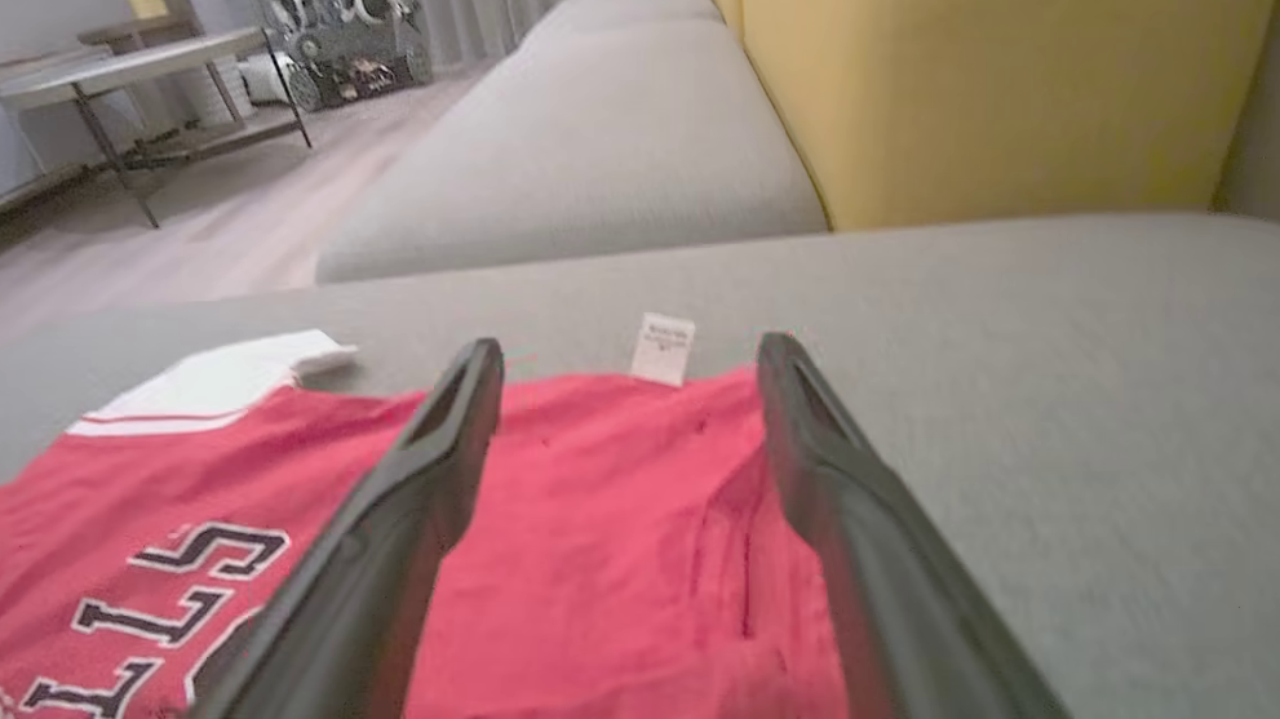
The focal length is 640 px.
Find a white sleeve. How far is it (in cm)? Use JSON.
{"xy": [215, 385], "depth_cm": 37.2}
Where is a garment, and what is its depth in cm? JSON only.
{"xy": [628, 600], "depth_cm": 22.5}
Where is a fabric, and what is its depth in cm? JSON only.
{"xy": [628, 123], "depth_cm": 78.9}
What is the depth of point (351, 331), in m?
0.434
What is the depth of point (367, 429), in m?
0.320
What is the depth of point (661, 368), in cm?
31.5
